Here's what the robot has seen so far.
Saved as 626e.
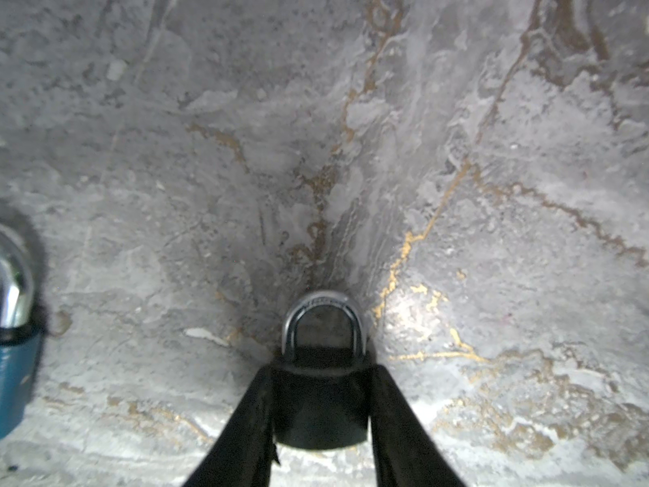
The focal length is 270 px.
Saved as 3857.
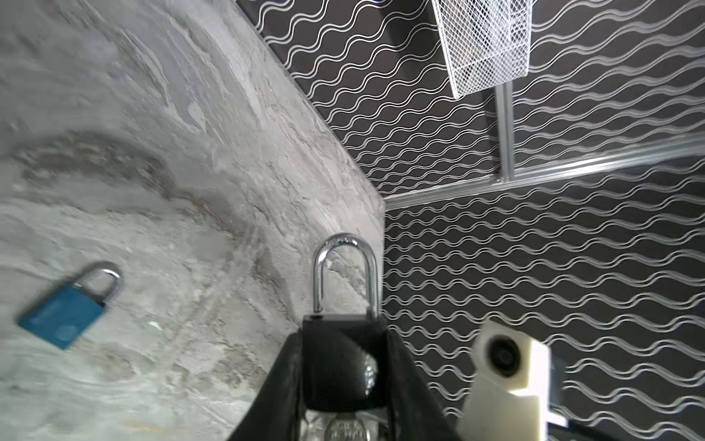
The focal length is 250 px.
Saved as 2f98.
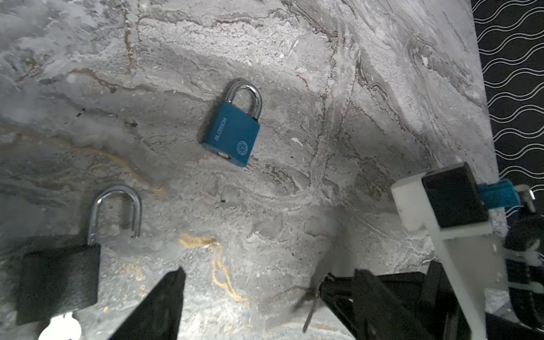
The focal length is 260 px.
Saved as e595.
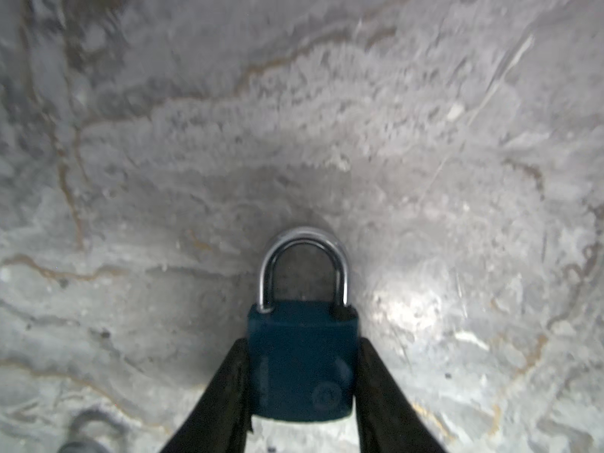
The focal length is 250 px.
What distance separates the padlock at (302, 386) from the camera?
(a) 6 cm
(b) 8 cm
(b) 8 cm
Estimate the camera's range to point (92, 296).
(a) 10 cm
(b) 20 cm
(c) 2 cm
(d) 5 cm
(a) 10 cm
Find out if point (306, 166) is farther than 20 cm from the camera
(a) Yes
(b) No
(b) No
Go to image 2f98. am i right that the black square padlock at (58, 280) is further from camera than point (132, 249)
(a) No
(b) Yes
(a) No
